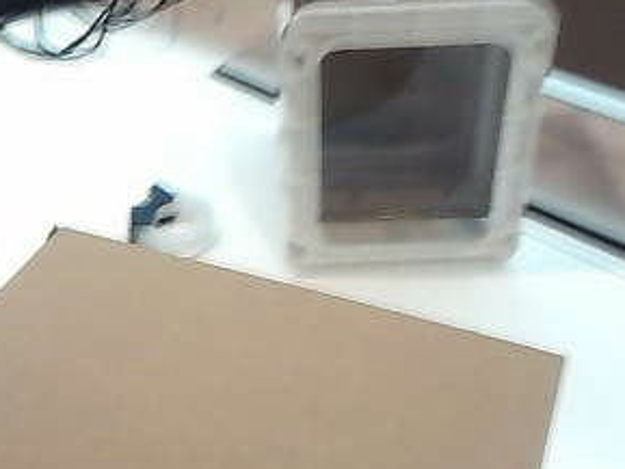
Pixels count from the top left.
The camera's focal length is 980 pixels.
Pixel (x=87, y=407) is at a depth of 0.37 metres.
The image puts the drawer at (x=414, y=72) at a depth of 0.50 metres.
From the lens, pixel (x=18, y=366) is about 0.39 metres away.
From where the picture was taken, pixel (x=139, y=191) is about 0.64 metres away.
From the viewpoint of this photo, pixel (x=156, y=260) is 0.44 metres away.
